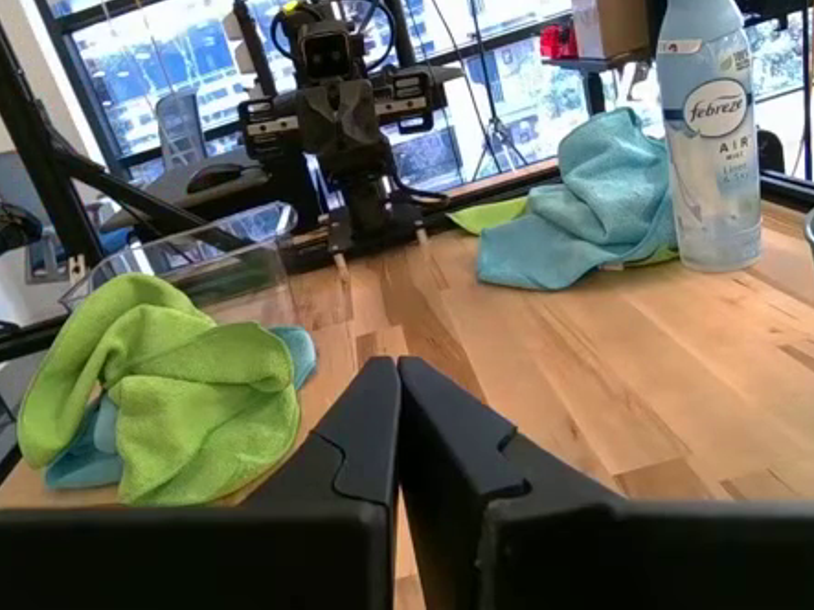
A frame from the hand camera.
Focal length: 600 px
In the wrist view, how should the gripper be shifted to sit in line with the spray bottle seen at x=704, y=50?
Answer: Right by 236 millimetres, up by 61 millimetres
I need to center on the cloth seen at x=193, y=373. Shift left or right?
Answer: Left
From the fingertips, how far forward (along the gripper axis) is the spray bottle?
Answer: 343 millimetres
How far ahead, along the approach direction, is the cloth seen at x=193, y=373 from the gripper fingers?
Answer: 296 millimetres
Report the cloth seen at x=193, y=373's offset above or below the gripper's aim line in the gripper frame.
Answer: Down by 167 millimetres
